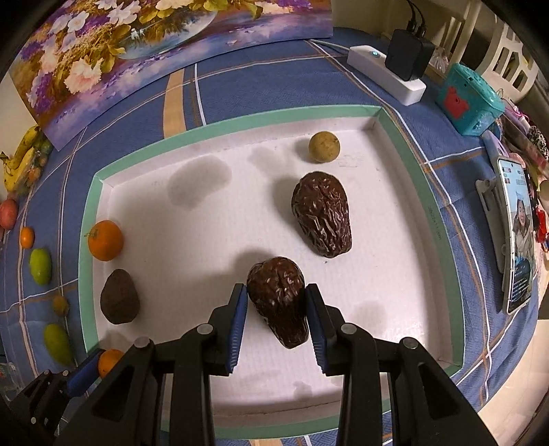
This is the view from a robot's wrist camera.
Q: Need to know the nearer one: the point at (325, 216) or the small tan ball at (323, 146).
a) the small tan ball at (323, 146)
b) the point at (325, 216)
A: b
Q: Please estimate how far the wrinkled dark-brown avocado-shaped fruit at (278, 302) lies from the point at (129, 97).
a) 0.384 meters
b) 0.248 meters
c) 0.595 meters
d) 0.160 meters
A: a
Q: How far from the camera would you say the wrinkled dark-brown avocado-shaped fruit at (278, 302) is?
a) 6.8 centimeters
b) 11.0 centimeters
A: b
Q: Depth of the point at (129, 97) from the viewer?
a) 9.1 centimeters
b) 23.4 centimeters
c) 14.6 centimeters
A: b
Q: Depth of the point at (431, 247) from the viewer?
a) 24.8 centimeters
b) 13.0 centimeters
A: b
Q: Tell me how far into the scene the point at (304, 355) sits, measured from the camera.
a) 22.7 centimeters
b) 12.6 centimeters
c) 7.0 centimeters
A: b
